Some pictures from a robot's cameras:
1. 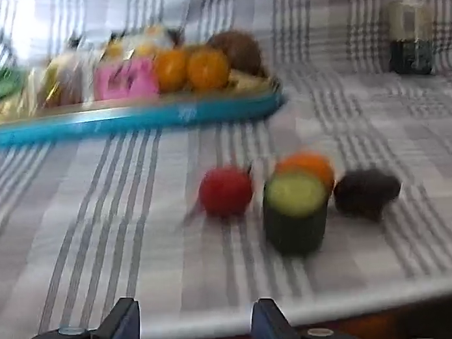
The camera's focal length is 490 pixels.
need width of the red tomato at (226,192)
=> approximately 1.4 inches
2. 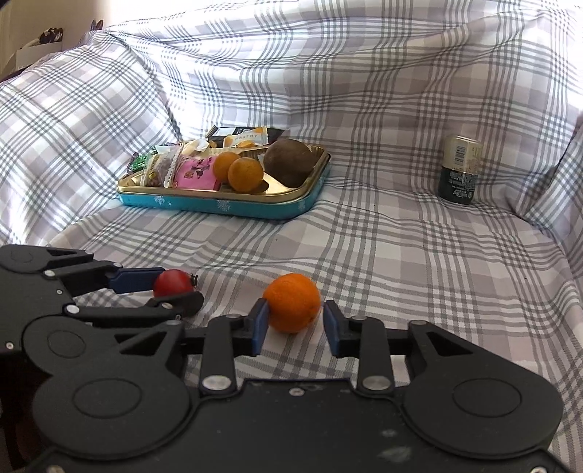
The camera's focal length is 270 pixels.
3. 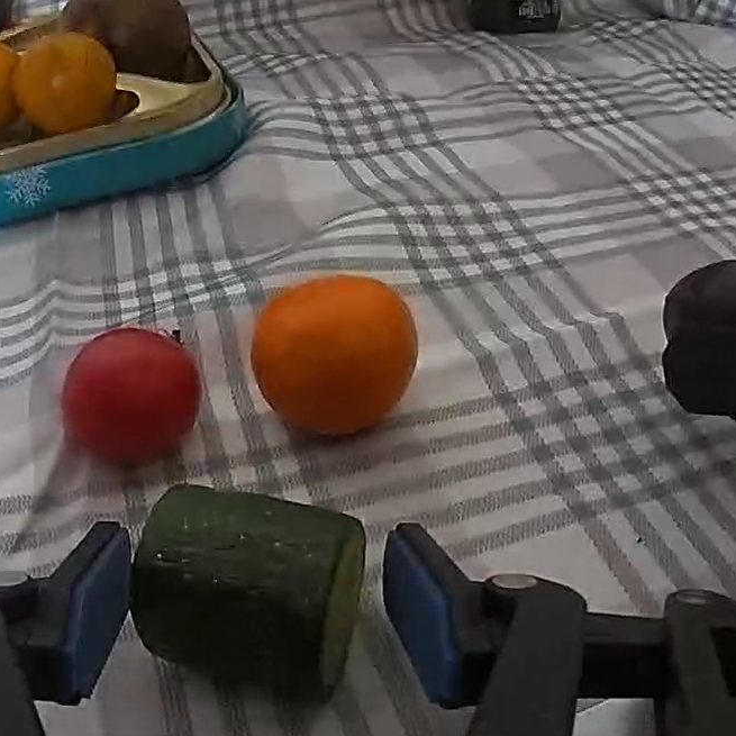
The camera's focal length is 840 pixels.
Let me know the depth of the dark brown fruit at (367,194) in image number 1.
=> approximately 11.4 inches
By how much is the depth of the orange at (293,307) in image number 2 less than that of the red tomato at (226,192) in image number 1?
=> 6.6 inches
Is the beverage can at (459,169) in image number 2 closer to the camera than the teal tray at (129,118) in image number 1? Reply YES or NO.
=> YES
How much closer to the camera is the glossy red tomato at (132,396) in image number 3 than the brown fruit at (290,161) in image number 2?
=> 4.6 inches
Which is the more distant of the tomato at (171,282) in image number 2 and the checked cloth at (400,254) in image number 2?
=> the checked cloth
